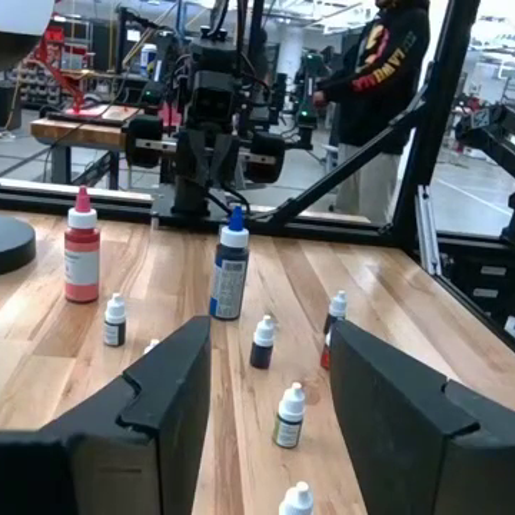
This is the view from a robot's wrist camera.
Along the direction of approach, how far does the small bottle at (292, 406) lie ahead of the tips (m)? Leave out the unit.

0.17

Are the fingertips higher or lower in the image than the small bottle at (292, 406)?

higher

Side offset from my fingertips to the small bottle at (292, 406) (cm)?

3 to the right

